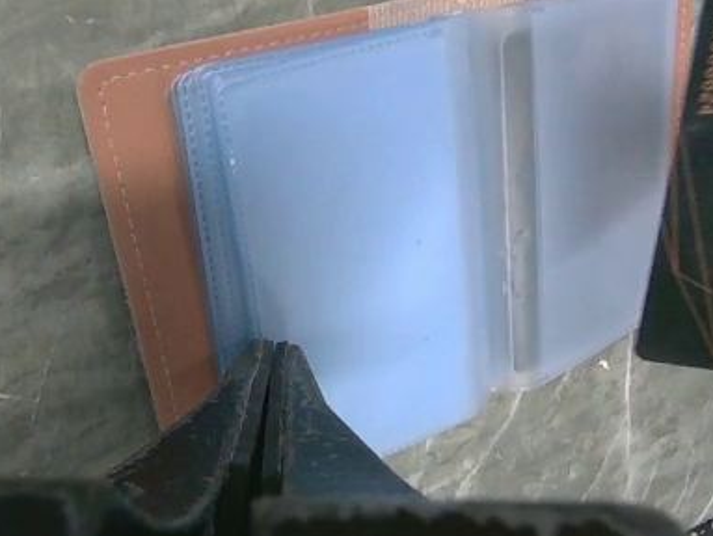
What distance is the surface at column 704, row 263 from the camera at? A rough figure will do.
Answer: Maybe 15 cm.
is the camera less than 20 cm away from the surface at column 350, row 125
(yes/no)
Answer: yes
When you look at this picture and think about how far things are from the camera, which would you say is nearer, the surface at column 21, row 434 or the surface at column 529, row 443?
Answer: Pretty sure it's the surface at column 21, row 434.
How far away does the surface at column 313, row 408 sit from the point where this was shot? A rough figure will do.
Answer: It's roughly 10 cm from the lens.
